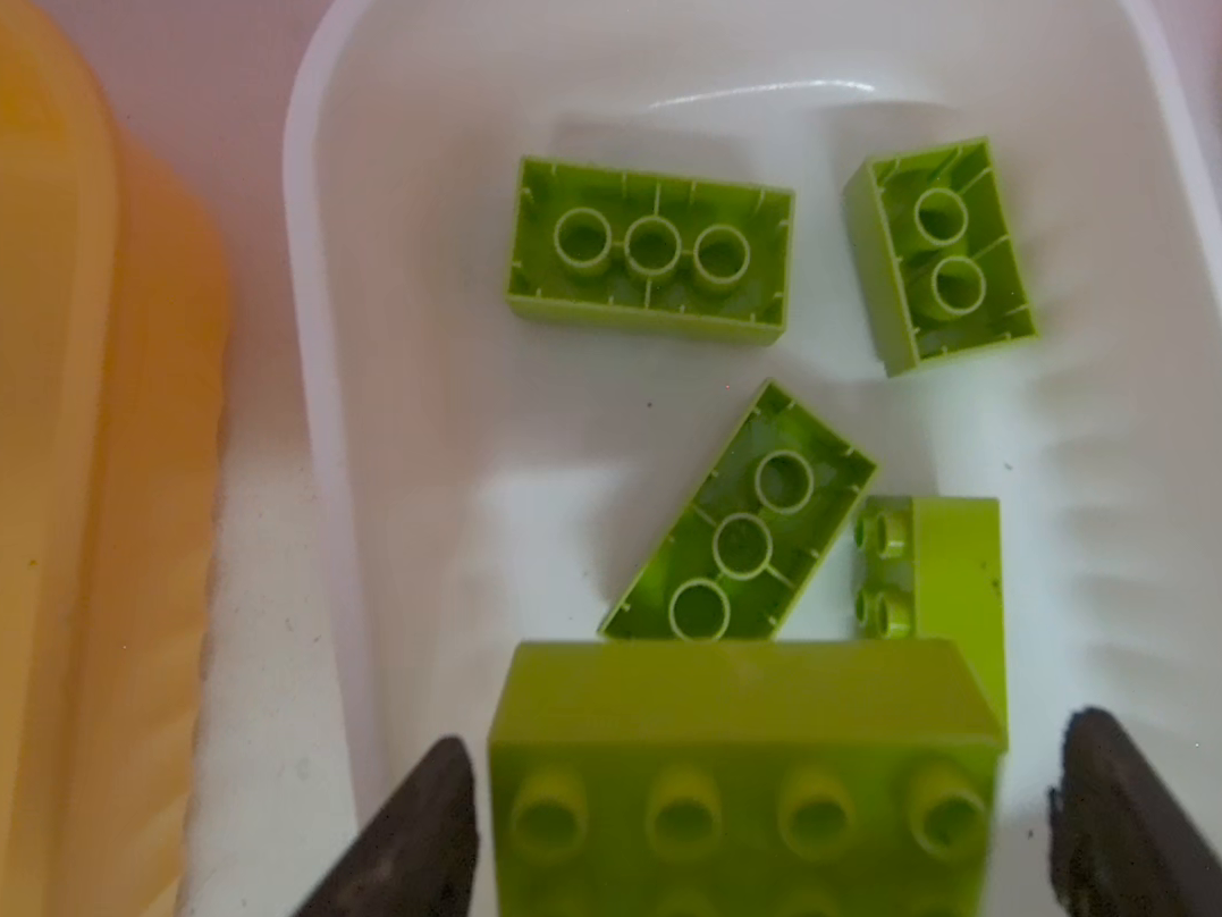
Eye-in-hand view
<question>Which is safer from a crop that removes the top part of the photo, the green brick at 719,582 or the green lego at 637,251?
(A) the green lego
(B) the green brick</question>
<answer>(B)</answer>
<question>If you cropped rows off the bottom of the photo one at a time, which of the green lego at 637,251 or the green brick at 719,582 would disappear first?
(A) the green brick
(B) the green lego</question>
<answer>(A)</answer>
